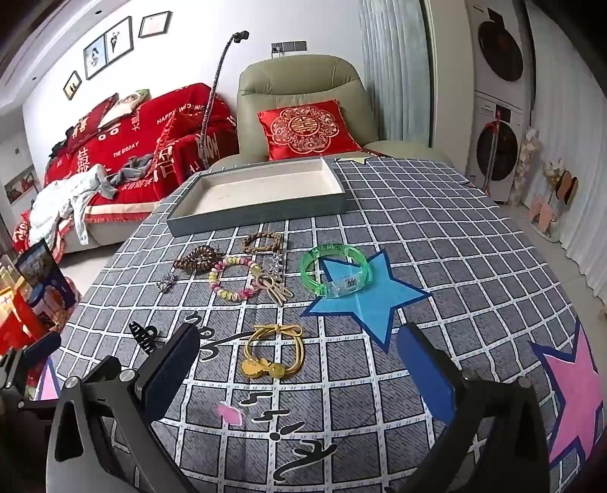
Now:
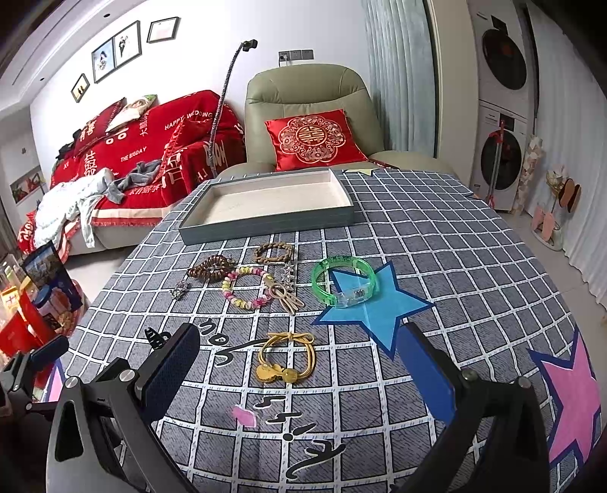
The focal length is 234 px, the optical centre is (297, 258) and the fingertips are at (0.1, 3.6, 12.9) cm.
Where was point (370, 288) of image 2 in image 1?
[362, 278]
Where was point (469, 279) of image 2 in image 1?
[467, 268]
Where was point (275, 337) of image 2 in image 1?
[262, 329]
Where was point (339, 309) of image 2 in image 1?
[330, 300]
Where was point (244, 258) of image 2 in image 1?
[232, 248]
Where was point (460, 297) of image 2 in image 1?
[458, 286]
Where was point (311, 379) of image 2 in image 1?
[300, 374]
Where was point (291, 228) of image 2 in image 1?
[281, 217]
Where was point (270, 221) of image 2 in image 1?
[259, 210]
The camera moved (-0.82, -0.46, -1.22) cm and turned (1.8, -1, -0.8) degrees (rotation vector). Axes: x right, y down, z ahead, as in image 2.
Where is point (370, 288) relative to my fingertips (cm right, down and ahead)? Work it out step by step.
In image 1: (362, 278)
Lens distortion: small
With the camera's turn undone = (362, 278) rotated by (-1.8, 1, 0.8) degrees = (366, 286)
Shift in x = 366 - 370 = -4 px, too small to triangulate
Depth: about 24.4 cm
Right of the camera: about 7.9 cm
Down from the camera: about 3.3 cm
Offset = (right, down, depth) - fingertips = (7.9, 3.3, 24.4) - (0.1, 3.6, 12.9) = (7.8, -0.3, 11.5) cm
Between the fingers? no
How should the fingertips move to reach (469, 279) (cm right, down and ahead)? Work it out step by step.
In image 1: (467, 268)
Lens distortion: too large to triangulate
Depth: about 24.6 cm
Right of the camera: about 22.8 cm
Down from the camera: about 2.7 cm
Offset = (right, down, depth) - fingertips = (22.8, 2.7, 24.6) - (0.1, 3.6, 12.9) = (22.7, -0.9, 11.7) cm
Between the fingers? no
